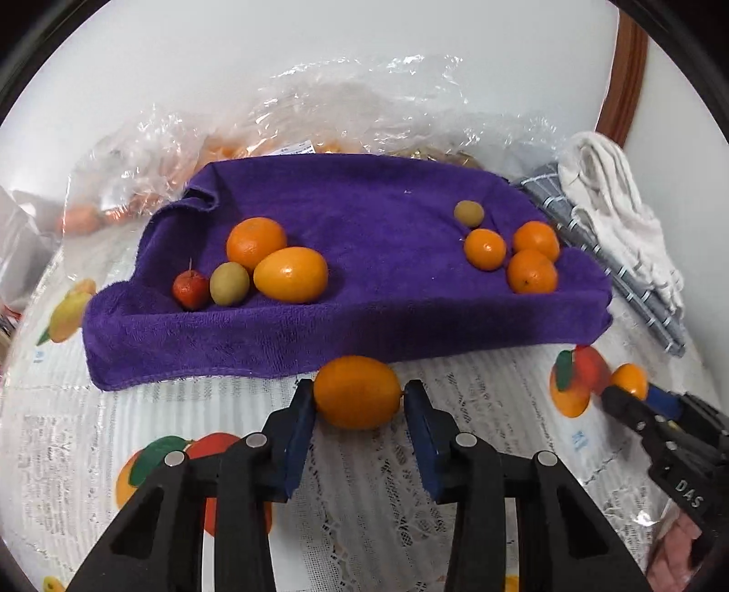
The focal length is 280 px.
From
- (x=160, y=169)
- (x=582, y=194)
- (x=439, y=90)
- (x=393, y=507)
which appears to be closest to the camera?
(x=393, y=507)

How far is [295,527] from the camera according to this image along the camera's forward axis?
0.290 feet

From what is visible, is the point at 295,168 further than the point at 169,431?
Yes

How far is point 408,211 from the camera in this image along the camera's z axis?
0.794ft

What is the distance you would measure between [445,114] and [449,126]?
0.022 meters

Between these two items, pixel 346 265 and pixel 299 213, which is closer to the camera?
pixel 346 265

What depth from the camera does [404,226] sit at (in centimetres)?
22.5

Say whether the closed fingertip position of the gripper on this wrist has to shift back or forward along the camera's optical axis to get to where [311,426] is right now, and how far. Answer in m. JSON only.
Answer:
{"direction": "back", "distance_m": 0.028}

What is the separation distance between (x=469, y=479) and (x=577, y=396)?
13.6 centimetres

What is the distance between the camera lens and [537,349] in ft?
0.526

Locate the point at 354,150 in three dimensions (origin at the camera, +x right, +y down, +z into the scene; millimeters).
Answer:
(-7, -175, 260)

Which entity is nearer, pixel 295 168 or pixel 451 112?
pixel 295 168

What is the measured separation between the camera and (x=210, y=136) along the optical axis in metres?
0.225

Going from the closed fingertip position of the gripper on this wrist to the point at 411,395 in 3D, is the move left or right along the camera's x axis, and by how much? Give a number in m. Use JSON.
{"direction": "right", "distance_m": 0.020}

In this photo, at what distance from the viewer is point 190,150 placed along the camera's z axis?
0.687ft

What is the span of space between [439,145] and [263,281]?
0.856 feet

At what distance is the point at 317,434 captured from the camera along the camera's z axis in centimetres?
11.7

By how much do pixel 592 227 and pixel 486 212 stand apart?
14.8 centimetres

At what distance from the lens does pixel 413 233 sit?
0.718ft

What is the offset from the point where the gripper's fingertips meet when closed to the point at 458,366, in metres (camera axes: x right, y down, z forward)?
(0.054, -0.007, 0.016)

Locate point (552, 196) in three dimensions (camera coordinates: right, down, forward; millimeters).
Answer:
(253, -156, 280)

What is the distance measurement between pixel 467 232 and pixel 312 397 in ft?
0.631

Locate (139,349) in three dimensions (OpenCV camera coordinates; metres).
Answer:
(-0.107, 0.016, 0.104)

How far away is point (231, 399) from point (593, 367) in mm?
240

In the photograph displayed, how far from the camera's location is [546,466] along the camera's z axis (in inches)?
2.38

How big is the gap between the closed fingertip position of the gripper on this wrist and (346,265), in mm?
87

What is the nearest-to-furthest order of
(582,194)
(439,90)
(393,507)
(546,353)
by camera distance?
(393,507) → (546,353) → (439,90) → (582,194)
